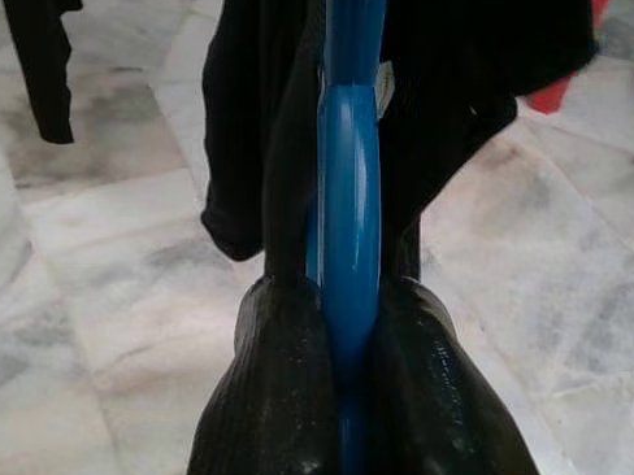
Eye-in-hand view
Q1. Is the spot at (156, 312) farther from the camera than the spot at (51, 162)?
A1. no

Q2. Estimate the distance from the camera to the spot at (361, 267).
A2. roughly 77 mm

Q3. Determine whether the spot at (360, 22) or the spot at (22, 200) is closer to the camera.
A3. the spot at (360, 22)

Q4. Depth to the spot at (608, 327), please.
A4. roughly 864 mm

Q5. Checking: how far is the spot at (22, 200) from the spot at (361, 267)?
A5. roughly 1008 mm

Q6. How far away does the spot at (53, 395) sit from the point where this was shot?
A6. roughly 770 mm

